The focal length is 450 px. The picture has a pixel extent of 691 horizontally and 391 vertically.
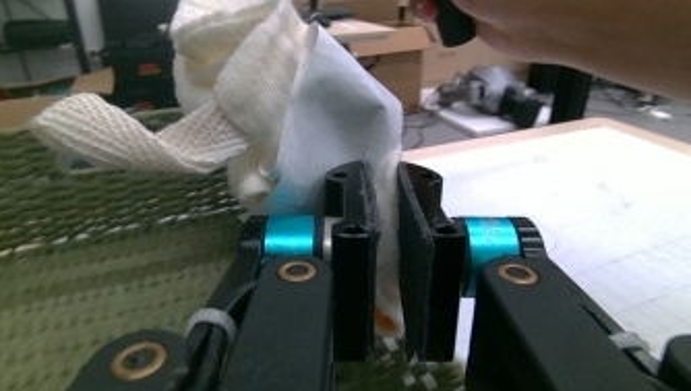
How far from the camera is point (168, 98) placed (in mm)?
2774

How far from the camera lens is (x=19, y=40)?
2.40 meters

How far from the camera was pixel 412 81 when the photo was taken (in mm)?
2735

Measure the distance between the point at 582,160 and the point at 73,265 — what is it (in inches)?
24.04

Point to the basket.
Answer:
(21, 263)

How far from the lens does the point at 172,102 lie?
110.04 inches

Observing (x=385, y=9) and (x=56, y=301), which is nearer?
(x=56, y=301)

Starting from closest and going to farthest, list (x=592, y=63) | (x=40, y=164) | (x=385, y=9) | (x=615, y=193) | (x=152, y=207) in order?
(x=592, y=63) → (x=40, y=164) → (x=152, y=207) → (x=615, y=193) → (x=385, y=9)

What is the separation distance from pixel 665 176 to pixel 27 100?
2.61m

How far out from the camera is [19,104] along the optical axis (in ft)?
7.10

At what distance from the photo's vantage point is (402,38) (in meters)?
2.52

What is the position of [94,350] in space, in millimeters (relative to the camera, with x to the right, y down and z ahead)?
(-173, 106, 305)

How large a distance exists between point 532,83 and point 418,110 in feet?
3.31

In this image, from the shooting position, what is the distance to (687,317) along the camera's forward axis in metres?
0.35

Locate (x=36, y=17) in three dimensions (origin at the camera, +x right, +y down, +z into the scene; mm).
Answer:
(-1904, -1096, 2643)

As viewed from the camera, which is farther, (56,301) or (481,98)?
(481,98)

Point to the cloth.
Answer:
(301,108)

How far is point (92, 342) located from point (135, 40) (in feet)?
9.06

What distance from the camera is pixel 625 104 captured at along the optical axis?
10.650 ft
